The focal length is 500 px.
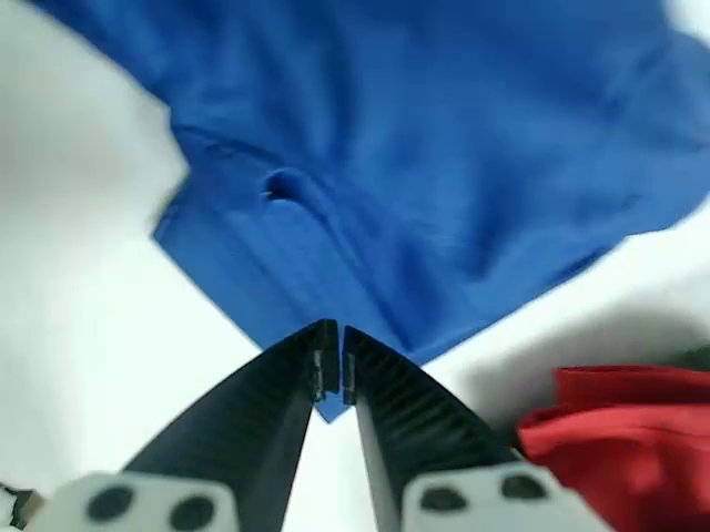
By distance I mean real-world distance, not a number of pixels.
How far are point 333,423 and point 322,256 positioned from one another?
0.081 meters

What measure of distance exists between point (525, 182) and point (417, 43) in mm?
57

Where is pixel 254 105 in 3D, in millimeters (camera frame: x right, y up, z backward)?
(-38, 55, -172)

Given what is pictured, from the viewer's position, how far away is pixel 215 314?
0.669ft

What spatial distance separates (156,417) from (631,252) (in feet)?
0.692

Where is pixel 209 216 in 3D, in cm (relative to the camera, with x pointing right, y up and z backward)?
(-5.9, 1.9, -18.7)

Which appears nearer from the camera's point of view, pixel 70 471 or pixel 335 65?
pixel 335 65

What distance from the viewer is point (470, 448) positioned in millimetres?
89

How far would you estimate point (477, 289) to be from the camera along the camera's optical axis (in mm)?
188

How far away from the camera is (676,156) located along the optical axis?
154mm

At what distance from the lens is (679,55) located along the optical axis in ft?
0.479

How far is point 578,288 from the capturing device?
202 millimetres

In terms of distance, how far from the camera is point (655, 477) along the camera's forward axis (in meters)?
0.185

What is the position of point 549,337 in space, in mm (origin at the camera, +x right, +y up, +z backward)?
(77, -30, -211)

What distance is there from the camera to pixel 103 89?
17.1cm

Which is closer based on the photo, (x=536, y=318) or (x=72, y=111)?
(x=72, y=111)

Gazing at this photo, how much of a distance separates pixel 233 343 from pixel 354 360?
98mm

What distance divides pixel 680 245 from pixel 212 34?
0.188 m

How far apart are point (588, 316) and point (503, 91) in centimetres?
10.2

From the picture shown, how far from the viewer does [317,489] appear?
0.788 feet

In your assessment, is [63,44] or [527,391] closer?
[63,44]
